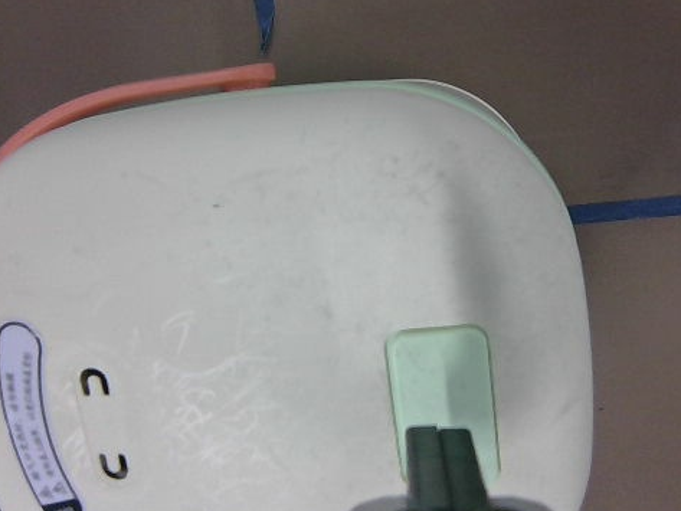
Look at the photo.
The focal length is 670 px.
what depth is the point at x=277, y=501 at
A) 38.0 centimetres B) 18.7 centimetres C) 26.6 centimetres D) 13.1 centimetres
B
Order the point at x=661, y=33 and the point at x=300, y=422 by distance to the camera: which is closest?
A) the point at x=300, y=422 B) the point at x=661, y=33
A
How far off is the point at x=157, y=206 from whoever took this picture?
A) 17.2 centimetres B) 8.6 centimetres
A
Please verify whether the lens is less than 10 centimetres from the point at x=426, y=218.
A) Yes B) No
B
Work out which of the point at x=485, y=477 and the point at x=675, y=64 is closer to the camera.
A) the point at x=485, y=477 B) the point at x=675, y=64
A
